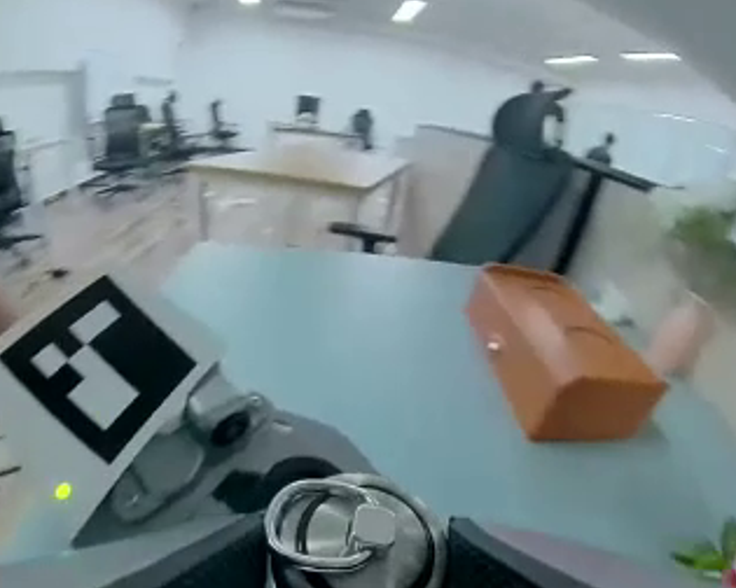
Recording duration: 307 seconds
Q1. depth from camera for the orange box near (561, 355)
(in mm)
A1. 311 millimeters

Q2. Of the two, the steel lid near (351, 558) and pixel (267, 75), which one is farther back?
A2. Pixel (267, 75)

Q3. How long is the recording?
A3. 307 seconds

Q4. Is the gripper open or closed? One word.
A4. Open

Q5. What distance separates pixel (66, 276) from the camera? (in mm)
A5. 1888 millimeters

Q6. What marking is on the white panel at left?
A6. A black and white square marker

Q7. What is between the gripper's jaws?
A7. A shiny metal object with a ring

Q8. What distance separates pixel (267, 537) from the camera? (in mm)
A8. 86 millimeters

